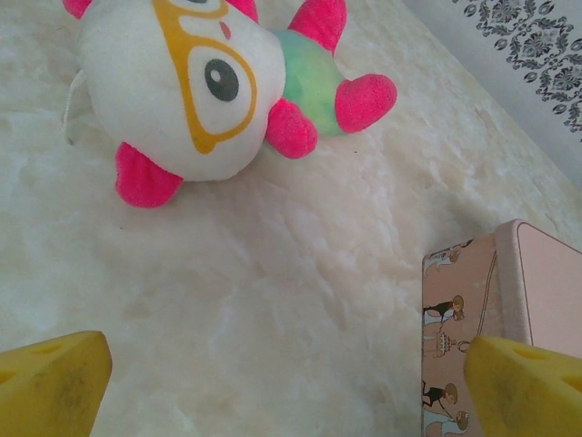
the toy at (x=183, y=82) position wrt fingertips	51 millimeters to the left, 57 millimeters up, 117 millimeters forward
depth reading for the tin at (x=546, y=291)	232 millimeters
the tin at (x=546, y=291) left-right relation to gripper	Right
